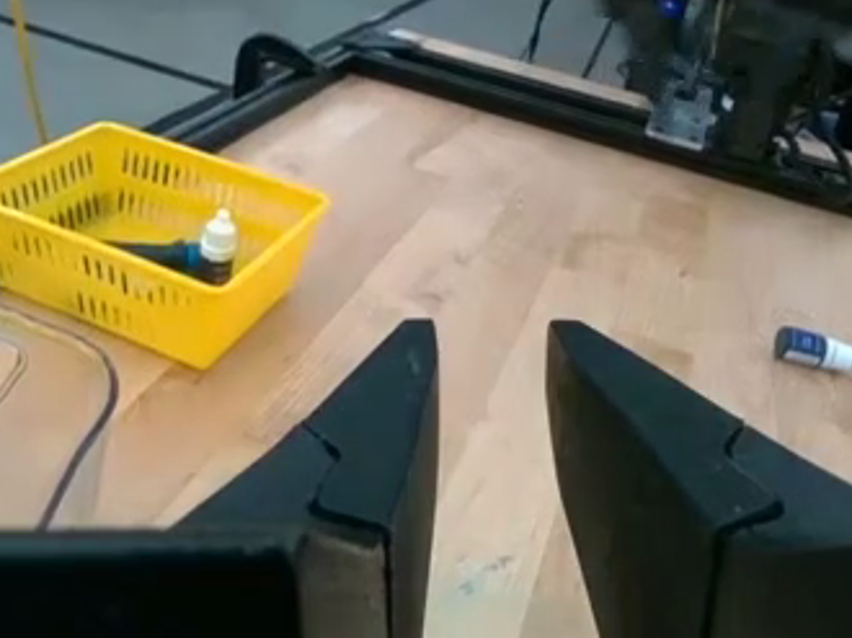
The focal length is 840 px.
Before grasping the yellow basket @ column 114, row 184, does the gripper need to go left?
A: Yes B: No
A: Yes
how far is the white cap @ column 218, row 244 in front of gripper along the direction its pointing
A: 19.8cm B: 45.8cm C: 30.1cm D: 69.7cm
C: 30.1cm
The white cap @ column 218, row 244 right of the gripper?
A: Yes B: No
B: No
Tell me how much farther the gripper must advance to line up with the yellow basket.
A: 17.1cm B: 36.6cm
B: 36.6cm
